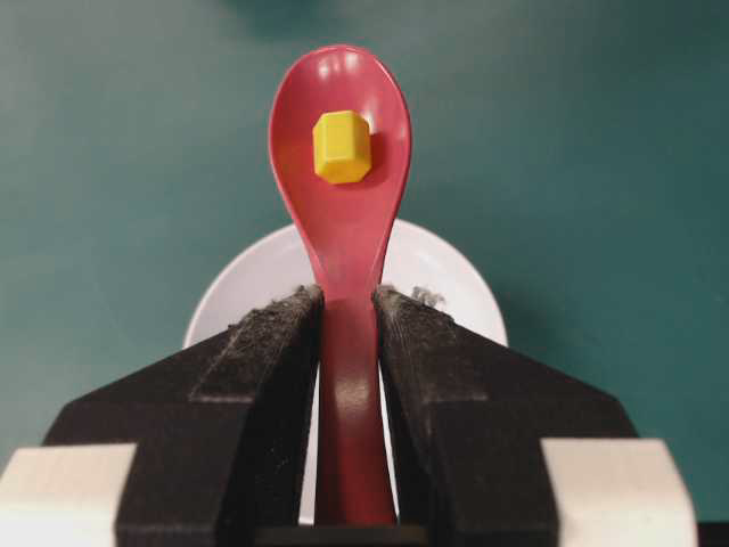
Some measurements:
Q: What is the distance between the bowl located at (x=444, y=275) and point (x=484, y=287), measured point to point?
A: Approx. 1.2 inches.
